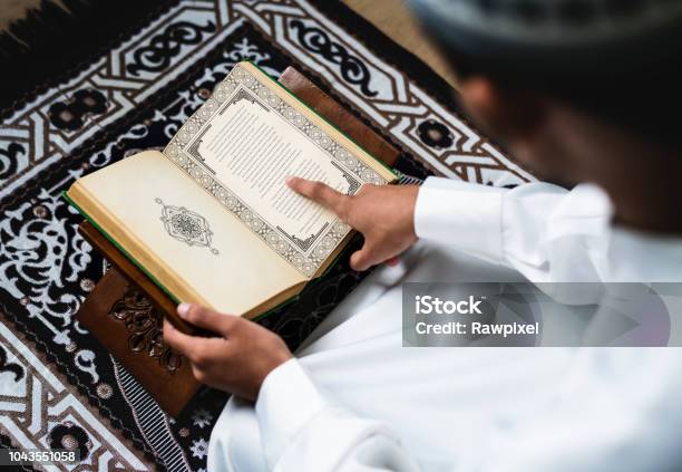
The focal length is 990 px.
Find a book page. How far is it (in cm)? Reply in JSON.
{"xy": [182, 236], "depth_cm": 105.4}
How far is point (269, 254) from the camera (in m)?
1.075
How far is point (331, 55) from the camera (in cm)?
149.6
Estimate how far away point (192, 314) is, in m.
1.001
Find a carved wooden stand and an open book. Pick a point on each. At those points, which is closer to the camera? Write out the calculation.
Carved wooden stand: at (147, 305), depth ≈ 124.1 cm
Open book: at (231, 199), depth ≈ 109.4 cm
Comparison: 109.4 < 124.1
Closer: open book
